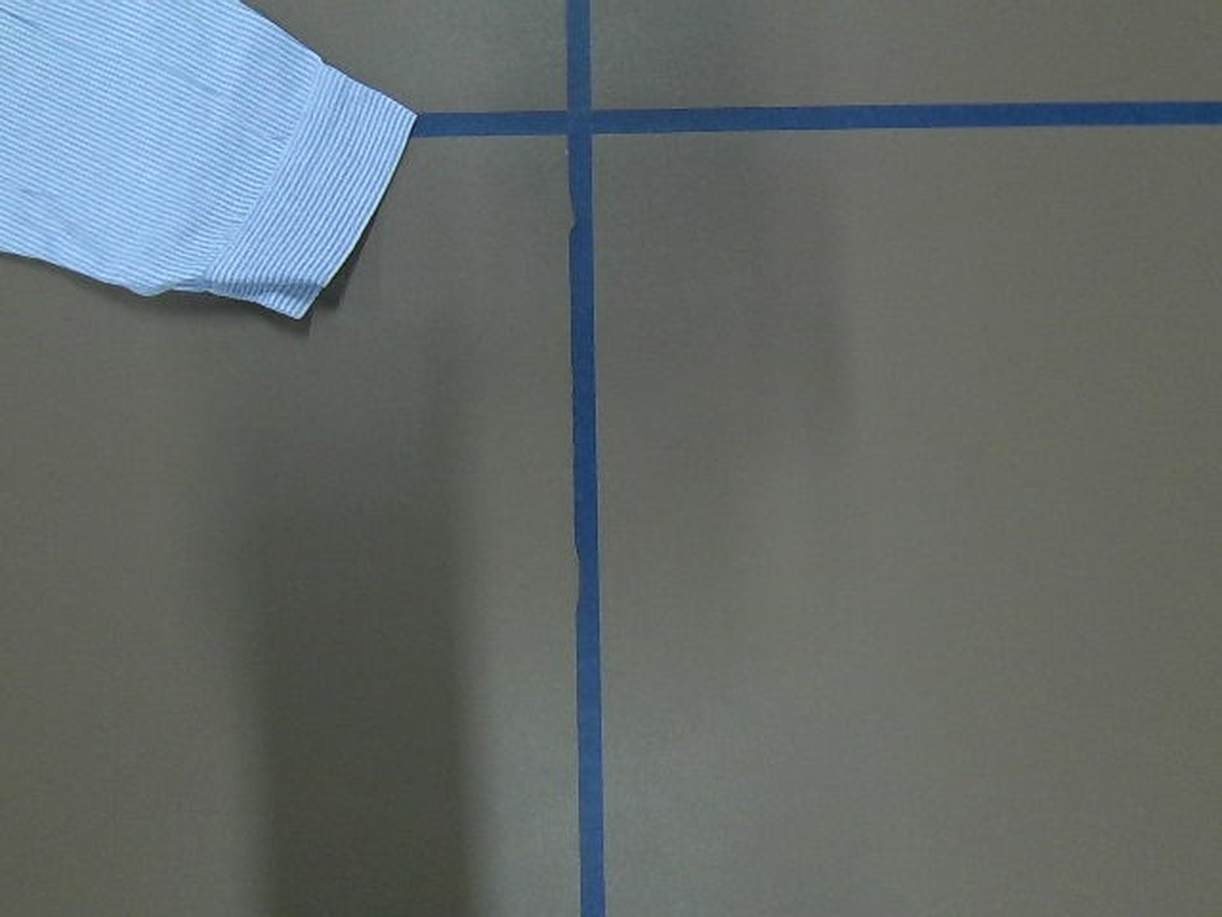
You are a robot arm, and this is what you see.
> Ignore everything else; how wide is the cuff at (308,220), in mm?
44
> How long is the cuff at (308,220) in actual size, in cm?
10.1
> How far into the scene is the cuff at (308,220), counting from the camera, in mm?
366
